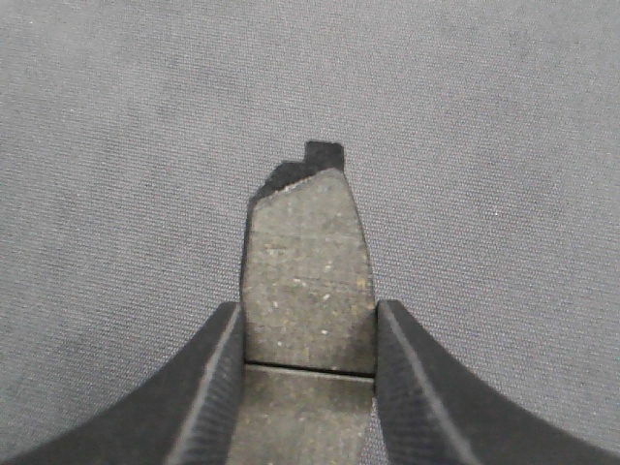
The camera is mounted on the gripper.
<question>Depth estimate for point (356,306), please. Roughly is fine.</question>
<answer>0.12 meters</answer>
<question>Point (195,285) vs point (189,421): is the first one nearer the camera?</question>
<answer>no</answer>
<question>How far does point (449,177) lie from the point of view of this shot? Roughly is fine.</question>
<answer>0.29 meters</answer>
